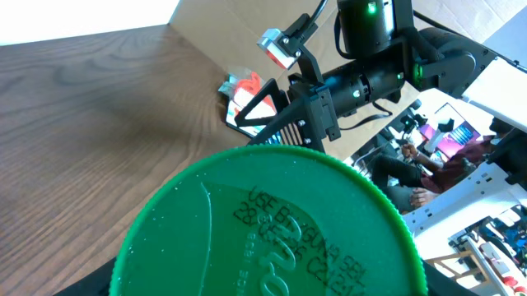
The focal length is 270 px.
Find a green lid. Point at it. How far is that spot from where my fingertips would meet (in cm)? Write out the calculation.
Where the fingertips would meet: pixel (263, 241), depth ~ 9.5 cm
Green lid: pixel (268, 223), depth ~ 6.4 cm
Ahead = object depth - fingertip depth = 6.4 - 9.5 = -3.1 cm
Right of the fingertips ~ 0.1 cm
Down from the fingertips ~ -1.6 cm
Straight-line distance = sqrt(ahead**2 + right**2 + down**2) = sqrt((-3.1)**2 + 0.1**2 + (-1.6)**2) = 3.5 cm
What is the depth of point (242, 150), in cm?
6.8
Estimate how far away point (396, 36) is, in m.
0.290
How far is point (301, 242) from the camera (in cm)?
6.3
